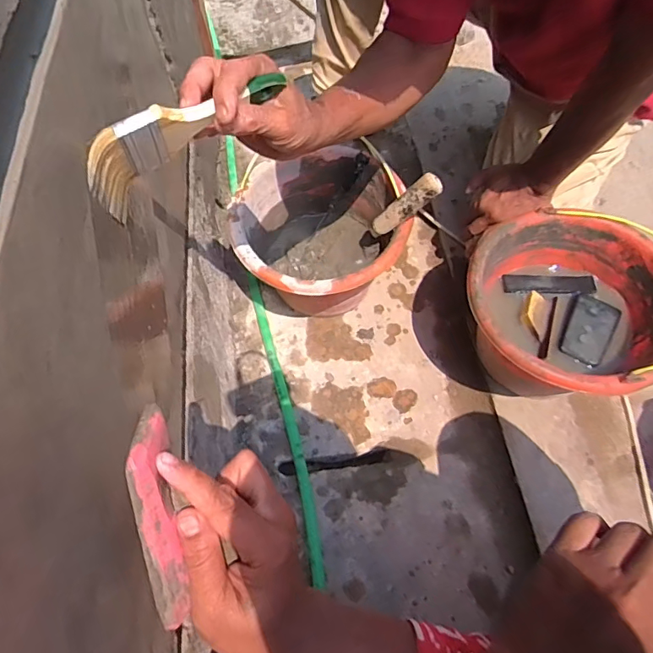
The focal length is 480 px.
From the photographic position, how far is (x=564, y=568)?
0.283 metres

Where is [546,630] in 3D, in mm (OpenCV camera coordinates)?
(124, 171, 276)

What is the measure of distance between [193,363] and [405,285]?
18.78 inches

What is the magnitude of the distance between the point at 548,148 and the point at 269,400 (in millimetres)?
587

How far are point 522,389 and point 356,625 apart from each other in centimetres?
55.2

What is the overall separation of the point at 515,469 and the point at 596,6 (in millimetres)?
614

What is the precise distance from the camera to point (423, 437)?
799 mm

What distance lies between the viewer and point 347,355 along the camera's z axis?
86.4cm

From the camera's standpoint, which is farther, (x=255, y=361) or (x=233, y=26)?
(x=233, y=26)

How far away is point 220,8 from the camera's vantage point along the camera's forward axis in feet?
4.392

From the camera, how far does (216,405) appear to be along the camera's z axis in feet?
2.301

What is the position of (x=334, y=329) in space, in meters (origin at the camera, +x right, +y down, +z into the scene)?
(0.014, 0.004, 0.888)

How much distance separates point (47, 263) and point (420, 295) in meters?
0.729

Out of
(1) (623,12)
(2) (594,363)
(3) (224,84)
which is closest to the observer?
(3) (224,84)

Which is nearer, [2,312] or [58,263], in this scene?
[2,312]

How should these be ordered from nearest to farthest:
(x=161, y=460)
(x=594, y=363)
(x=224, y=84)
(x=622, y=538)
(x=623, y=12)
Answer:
(x=161, y=460) → (x=622, y=538) → (x=224, y=84) → (x=623, y=12) → (x=594, y=363)

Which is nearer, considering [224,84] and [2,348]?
[2,348]

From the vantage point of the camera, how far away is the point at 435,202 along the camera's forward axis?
1.008 metres

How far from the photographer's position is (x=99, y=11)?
0.415 metres

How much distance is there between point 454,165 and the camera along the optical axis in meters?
1.034

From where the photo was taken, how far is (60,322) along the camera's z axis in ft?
0.931

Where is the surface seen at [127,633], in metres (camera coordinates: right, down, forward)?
(-0.128, 0.196, 0.316)

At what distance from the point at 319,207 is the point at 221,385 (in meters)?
0.389
